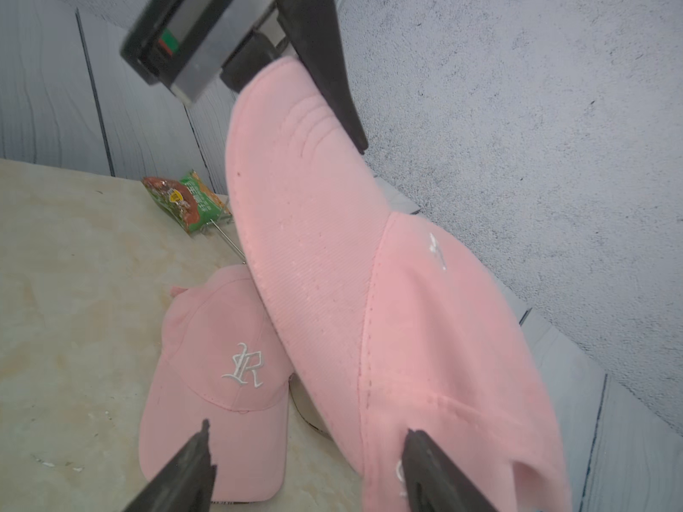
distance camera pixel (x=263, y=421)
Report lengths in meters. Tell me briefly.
Pixel (x=263, y=421) appears at a camera distance of 0.329 m.

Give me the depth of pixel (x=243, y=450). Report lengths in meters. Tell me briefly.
From the lens, pixel (x=243, y=450) is about 0.293 m away.

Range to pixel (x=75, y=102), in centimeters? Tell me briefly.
The camera sees pixel (x=75, y=102) at a depth of 45.1 cm.

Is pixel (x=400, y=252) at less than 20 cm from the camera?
Yes.

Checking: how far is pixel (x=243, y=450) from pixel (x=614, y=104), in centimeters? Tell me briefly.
A straight line from pixel (x=243, y=450) to pixel (x=614, y=104) would be 62.5 cm long.

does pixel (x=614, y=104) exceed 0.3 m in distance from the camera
Yes.

